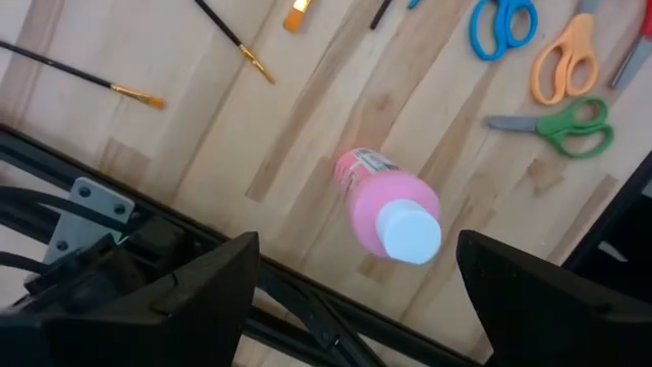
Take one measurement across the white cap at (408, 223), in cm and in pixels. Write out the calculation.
Actual span ≈ 2.8 cm
Endpoints: (408, 200), (408, 261)
Span in pixels = 261 - 200 = 61 px
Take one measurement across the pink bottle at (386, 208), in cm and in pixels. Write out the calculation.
Actual span ≈ 4.5 cm
Endpoints: (363, 245), (408, 173)
Span in pixels = √((408 - 363)² + (245 - 173)²) = 85 px
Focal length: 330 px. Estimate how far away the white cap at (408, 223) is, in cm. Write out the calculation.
Distance from the camera = focal length · actual span / span in pixels = 330 · 2.8 / 61 = 15.1 cm
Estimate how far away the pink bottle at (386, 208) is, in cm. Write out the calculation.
Distance from the camera = focal length · actual span / span in pixels = 330 · 4.5 / 85 = 17.5 cm
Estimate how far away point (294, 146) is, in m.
0.299
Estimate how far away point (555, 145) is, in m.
0.308
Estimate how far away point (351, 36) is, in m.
0.279
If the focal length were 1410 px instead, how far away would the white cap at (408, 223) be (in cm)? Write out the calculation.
Distance from the camera = focal length · actual span / span in pixels = 1410 · 2.8 / 61 = 64.7 cm
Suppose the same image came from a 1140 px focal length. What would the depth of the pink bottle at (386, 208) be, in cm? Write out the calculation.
Distance from the camera = focal length · actual span / span in pixels = 1140 · 4.5 / 85 = 60.4 cm
